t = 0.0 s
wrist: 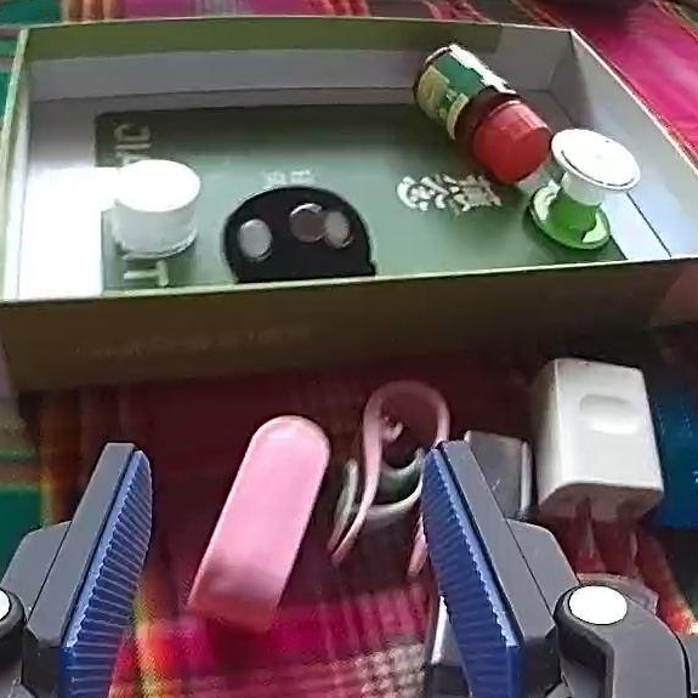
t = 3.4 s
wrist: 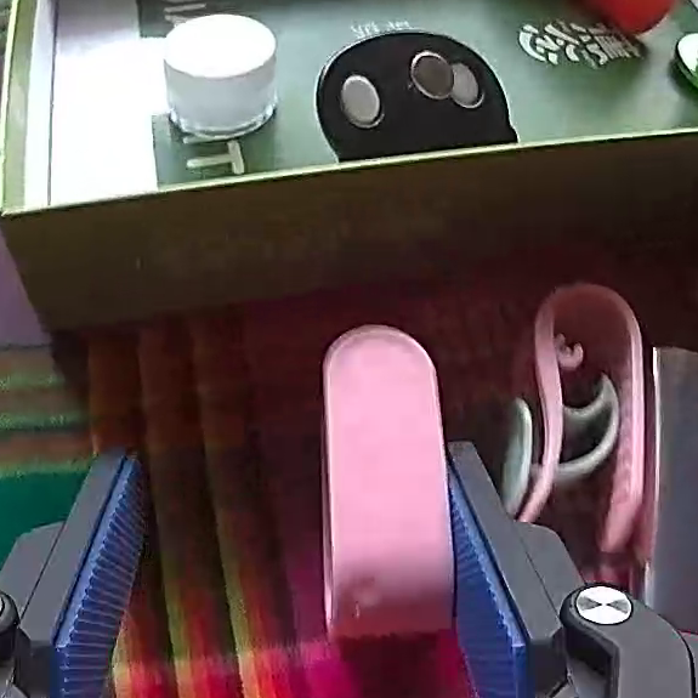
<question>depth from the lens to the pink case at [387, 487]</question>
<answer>That's 4.1 inches.</answer>
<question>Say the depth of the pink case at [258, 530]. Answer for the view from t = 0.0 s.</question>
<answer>The pink case at [258, 530] sits about 5.9 inches away.</answer>
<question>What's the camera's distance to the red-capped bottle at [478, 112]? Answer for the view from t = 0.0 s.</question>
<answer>The camera is 10.5 inches from the red-capped bottle at [478, 112].</answer>
